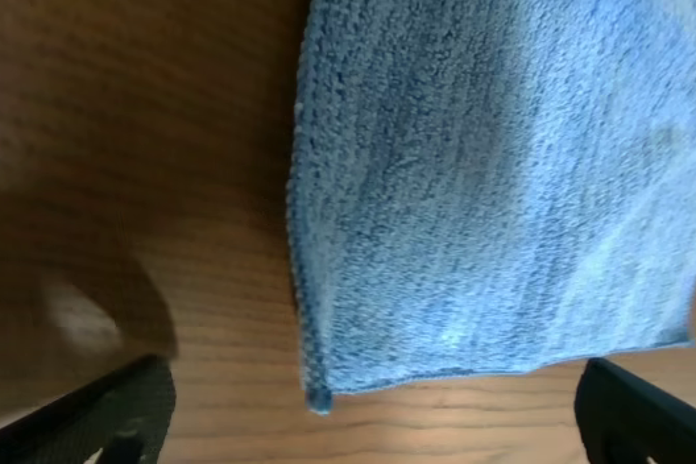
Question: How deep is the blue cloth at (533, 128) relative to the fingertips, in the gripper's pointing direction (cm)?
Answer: Roughly 8.0 cm

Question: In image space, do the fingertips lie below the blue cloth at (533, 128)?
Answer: Yes

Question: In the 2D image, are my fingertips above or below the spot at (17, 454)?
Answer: Above

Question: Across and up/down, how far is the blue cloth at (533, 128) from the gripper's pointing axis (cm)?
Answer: Right: 5.8 cm, up: 3.8 cm

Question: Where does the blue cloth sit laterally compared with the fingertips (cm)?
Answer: Right: 5.8 cm

